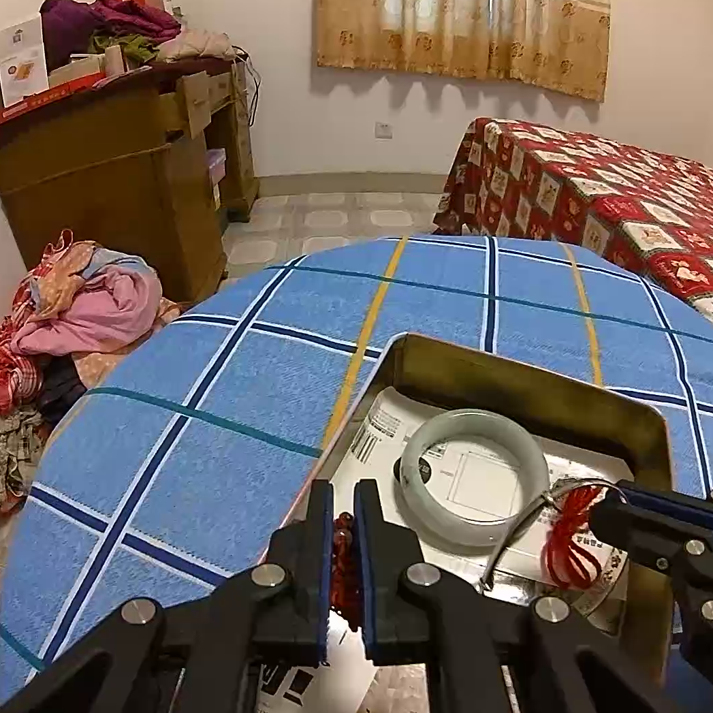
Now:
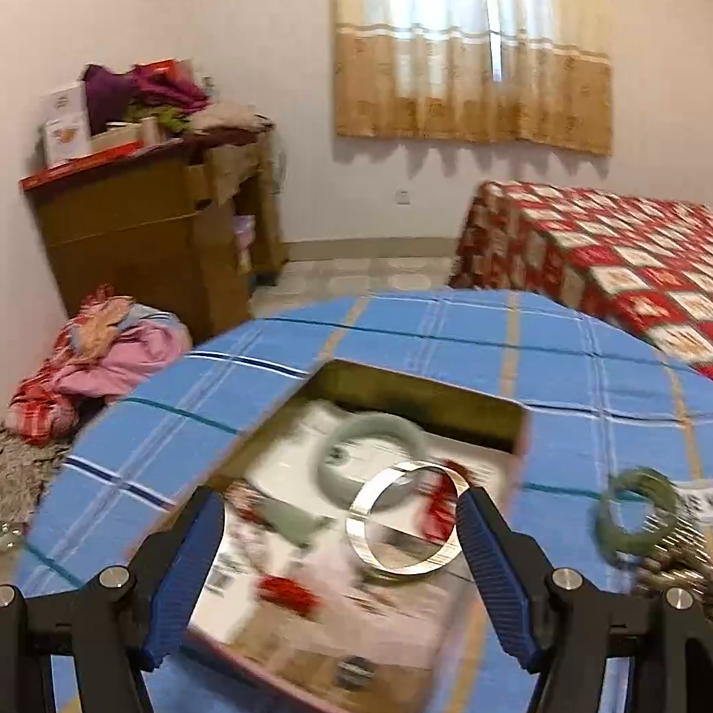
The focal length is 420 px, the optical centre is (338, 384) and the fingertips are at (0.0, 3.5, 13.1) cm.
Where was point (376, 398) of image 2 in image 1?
[455, 384]
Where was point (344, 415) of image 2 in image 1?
[421, 409]
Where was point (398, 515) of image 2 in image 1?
[514, 554]
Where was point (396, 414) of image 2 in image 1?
[492, 410]
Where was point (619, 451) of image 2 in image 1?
[712, 451]
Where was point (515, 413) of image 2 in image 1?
[636, 412]
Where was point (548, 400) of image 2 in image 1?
[638, 386]
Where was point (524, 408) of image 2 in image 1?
[639, 403]
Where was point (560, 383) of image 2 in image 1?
[644, 365]
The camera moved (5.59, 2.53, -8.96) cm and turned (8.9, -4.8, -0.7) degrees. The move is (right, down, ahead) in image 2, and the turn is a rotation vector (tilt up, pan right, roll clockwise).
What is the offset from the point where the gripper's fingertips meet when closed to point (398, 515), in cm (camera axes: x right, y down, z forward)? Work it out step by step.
Same point in image 1: (514, 554)
Lens distortion: too large to triangulate
Depth ≈ 23.5 cm
Right of the camera ≈ 3.5 cm
Down from the camera ≈ 7.7 cm
Offset = (right, down, depth) − fingertips = (3.5, 7.7, 23.5) − (0.0, 3.5, 13.1) = (3.5, 4.2, 10.4) cm
Between the fingers? no
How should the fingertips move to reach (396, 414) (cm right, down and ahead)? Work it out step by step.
Same point in image 1: (492, 410)
Lens distortion: small
Without the rotation = (492, 410) rotated by (-8.9, 4.8, 0.7) degrees = (537, 481)
Shift in x = 537 − 396 = 141 px
Pixels from centre = 537 − 338 = 199 px
Depth = (focal length × move right − pixels from centre × move ahead) / shift = (420 × 5.59 − 199 × (-8.96)) / 141 = (2347.8 − (-1783.04)) / 141 = 4130.84 / 141 = 29.3 cm
Right of the camera = (x − centre x) × depth / focal length = (396 − 338) × 29.3 / 420 = 4.0 cm
Down from the camera = (y − centre y) × depth / focal length = (414 − 384) × 29.3 / 420 = 2.1 cm
Offset = (right, down, depth) − fingertips = (4.0, 2.1, 29.3) − (0.0, 3.5, 13.1) = (4.0, -1.4, 16.2) cm
Between the fingers? no
